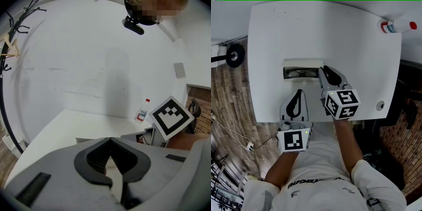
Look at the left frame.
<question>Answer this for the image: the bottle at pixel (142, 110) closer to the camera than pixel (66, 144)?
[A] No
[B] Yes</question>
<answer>[A] No</answer>
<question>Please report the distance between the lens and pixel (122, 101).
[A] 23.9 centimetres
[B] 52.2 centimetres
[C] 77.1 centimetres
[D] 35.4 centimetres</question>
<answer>[B] 52.2 centimetres</answer>
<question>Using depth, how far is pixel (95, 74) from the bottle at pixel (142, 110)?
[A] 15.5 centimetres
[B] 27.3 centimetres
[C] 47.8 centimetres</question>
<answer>[C] 47.8 centimetres</answer>
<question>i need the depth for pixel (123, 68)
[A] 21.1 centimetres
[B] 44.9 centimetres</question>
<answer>[B] 44.9 centimetres</answer>
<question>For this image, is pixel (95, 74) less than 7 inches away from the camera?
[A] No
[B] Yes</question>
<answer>[A] No</answer>
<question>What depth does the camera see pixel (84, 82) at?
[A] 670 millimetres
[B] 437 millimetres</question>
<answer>[B] 437 millimetres</answer>
